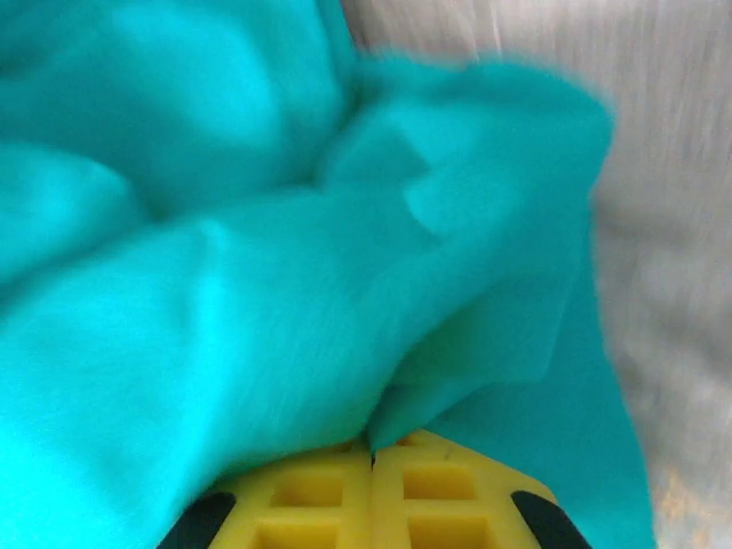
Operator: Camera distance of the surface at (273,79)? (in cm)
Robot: 14.1 centimeters
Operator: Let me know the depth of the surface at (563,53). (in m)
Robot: 0.133 meters
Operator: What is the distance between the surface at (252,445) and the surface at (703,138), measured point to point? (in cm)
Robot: 13.3 centimeters
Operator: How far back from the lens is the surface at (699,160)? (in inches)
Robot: 4.6 inches
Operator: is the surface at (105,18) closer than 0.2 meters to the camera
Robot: yes
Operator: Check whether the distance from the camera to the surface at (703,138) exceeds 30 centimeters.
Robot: no
